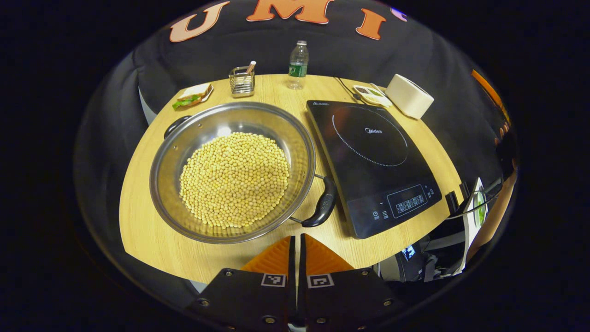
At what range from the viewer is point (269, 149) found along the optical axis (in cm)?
25.7

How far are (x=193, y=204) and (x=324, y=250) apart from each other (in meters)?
0.205

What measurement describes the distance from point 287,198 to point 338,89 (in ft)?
1.690

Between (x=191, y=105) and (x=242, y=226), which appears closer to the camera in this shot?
(x=242, y=226)

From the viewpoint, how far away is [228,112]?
0.787ft

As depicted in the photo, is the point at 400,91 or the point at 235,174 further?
the point at 400,91

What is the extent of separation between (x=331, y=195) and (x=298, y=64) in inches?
17.61

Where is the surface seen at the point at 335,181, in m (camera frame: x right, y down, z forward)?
(0.064, 0.025, 0.221)

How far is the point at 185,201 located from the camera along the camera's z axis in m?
0.185

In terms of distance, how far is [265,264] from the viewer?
0.279 ft

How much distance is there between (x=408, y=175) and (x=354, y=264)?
0.213 m

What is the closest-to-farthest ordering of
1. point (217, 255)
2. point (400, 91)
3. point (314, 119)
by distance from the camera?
point (217, 255) → point (314, 119) → point (400, 91)

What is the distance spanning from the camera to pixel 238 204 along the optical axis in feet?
0.653

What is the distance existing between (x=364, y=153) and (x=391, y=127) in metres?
0.154

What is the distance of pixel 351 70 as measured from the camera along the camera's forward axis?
1.742 ft

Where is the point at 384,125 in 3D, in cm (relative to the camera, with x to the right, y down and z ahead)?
(22.2, -11.8, 29.8)

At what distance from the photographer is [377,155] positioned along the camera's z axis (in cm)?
24.5

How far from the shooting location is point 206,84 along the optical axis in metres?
0.371

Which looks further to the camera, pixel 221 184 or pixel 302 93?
pixel 302 93

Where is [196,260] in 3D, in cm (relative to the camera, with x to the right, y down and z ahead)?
(-16.0, 17.2, 14.8)

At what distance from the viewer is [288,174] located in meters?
0.233

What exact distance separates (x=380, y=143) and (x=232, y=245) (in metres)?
0.345

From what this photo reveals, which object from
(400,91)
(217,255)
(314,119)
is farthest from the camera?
(400,91)
